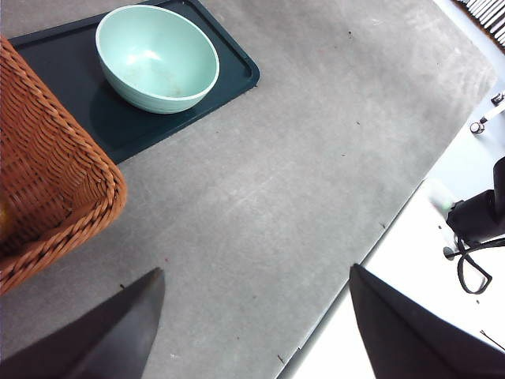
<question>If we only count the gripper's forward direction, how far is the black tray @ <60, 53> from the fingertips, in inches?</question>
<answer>11.7 inches or so.</answer>
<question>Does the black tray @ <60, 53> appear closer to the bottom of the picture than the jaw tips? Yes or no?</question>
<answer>No.</answer>
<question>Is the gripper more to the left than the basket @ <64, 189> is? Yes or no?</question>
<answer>no</answer>
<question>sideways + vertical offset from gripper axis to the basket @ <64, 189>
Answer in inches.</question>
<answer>Go 6.5 inches left and 1.4 inches down.</answer>
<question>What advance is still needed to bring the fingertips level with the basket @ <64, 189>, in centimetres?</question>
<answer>I'd say 18.0 centimetres.</answer>
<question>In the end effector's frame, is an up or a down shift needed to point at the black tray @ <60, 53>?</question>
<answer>Shift up.</answer>
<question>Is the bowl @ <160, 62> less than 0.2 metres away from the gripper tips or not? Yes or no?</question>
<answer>no</answer>
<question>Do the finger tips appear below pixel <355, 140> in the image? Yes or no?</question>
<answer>Yes.</answer>
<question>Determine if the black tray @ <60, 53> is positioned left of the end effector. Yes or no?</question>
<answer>yes</answer>
